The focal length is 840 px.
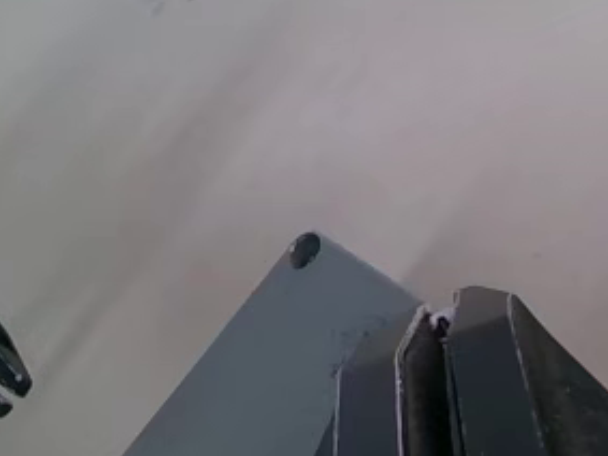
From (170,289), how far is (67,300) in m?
0.049

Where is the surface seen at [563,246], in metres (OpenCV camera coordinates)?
(0.056, 0.004, 0.177)

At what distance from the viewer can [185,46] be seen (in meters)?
0.312

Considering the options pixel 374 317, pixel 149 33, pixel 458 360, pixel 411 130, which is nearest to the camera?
pixel 458 360

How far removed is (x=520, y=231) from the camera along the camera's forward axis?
18.4cm

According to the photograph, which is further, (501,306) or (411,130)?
(411,130)

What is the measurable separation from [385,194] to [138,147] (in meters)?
0.110

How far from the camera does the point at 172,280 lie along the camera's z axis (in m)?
0.239

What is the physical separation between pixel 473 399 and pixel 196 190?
7.71 inches

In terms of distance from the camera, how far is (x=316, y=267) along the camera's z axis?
0.487ft

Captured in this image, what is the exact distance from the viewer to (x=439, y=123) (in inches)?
8.63

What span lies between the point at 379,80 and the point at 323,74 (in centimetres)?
2.3

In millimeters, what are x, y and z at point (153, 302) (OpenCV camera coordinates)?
(-41, 21, 240)

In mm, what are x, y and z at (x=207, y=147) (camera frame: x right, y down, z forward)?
(-29, -24, 266)

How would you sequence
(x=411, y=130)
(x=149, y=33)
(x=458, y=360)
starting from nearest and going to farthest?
(x=458, y=360), (x=411, y=130), (x=149, y=33)

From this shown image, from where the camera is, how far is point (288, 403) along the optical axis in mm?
132

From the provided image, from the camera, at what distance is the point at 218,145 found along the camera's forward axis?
26.4cm

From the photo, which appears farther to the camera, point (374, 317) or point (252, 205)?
point (252, 205)

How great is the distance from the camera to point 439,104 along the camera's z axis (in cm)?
22.5

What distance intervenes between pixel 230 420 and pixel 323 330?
0.068ft

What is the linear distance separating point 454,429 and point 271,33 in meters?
0.238

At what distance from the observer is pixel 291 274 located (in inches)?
5.94
